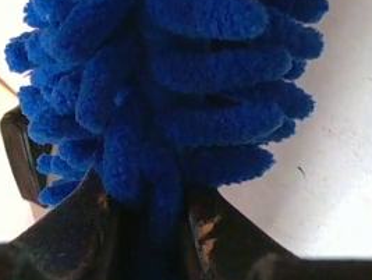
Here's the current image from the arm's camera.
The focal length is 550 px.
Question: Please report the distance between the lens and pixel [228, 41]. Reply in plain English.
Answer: Relative to the camera, pixel [228, 41] sits at a depth of 10.1 cm.

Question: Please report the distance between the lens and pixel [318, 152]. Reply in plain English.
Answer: Relative to the camera, pixel [318, 152] sits at a depth of 26.6 cm.

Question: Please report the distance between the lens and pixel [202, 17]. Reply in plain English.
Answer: Relative to the camera, pixel [202, 17] sits at a depth of 9.2 cm.

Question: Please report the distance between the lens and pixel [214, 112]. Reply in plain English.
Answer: Relative to the camera, pixel [214, 112] sits at a depth of 10.4 cm.

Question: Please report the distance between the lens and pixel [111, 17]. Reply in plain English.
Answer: Relative to the camera, pixel [111, 17] sits at a depth of 9.8 cm.

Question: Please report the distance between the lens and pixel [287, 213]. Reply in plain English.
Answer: Relative to the camera, pixel [287, 213] sits at a depth of 28.9 cm.

